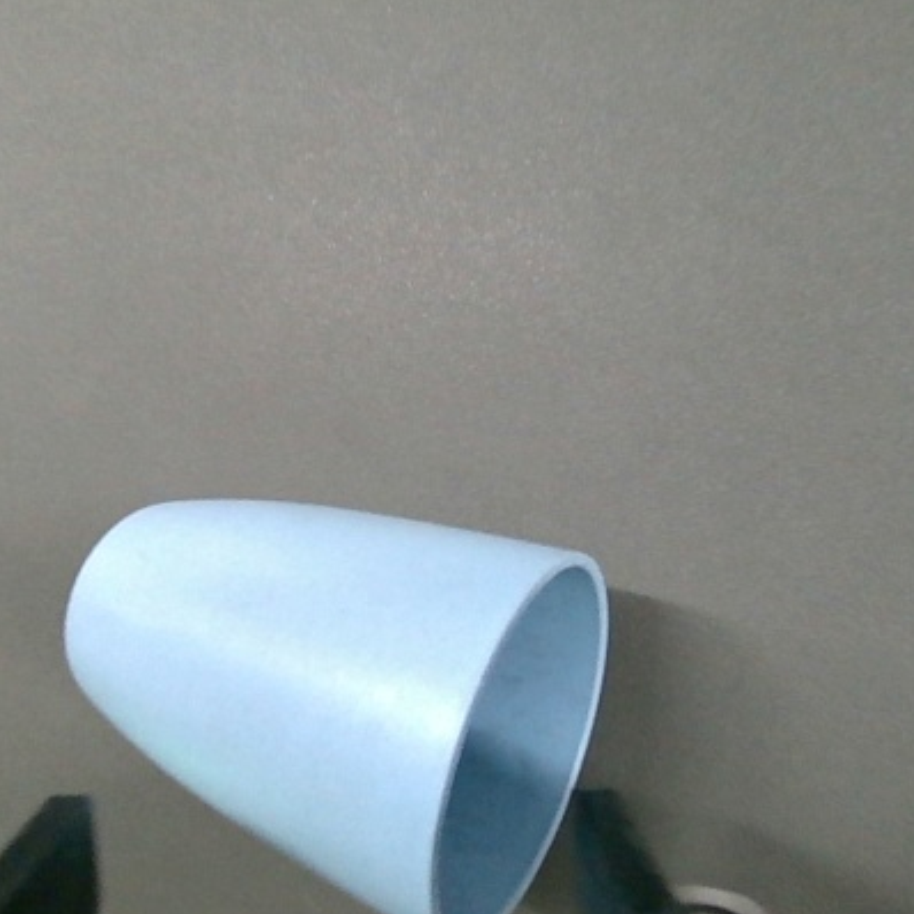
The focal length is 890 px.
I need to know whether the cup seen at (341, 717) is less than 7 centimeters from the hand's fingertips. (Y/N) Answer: Y.
